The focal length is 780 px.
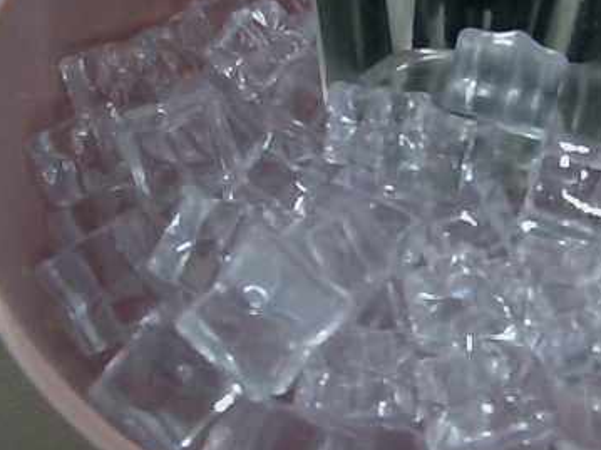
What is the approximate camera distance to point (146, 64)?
0.217 meters

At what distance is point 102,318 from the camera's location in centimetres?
17.5

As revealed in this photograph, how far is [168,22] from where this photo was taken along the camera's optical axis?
226mm

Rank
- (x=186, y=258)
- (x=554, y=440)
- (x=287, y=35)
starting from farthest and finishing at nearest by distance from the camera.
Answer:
(x=287, y=35) > (x=186, y=258) > (x=554, y=440)

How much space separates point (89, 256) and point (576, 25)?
132 millimetres

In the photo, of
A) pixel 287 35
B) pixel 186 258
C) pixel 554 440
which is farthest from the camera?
pixel 287 35

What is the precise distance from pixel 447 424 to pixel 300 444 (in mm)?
32

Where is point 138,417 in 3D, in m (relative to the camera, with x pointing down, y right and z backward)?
(0.037, -0.031, -0.154)

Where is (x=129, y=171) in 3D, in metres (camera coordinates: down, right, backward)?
(-0.014, -0.043, -0.200)

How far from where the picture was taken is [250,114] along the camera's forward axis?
0.699 feet

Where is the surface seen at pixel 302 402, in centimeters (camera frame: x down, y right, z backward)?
(3.8, 0.0, -17.2)

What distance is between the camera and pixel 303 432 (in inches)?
6.64

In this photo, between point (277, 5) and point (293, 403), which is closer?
point (293, 403)

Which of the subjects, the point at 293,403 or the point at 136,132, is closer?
the point at 293,403

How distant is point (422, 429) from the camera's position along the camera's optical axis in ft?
0.563

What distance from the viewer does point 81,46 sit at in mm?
204

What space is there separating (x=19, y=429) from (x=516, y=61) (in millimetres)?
170

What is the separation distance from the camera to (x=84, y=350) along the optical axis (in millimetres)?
166

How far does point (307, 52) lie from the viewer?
0.725ft

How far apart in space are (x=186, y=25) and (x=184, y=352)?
101 millimetres

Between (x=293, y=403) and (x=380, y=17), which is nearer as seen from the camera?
(x=293, y=403)

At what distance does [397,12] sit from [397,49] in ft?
0.034

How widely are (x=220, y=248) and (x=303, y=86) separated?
0.179ft
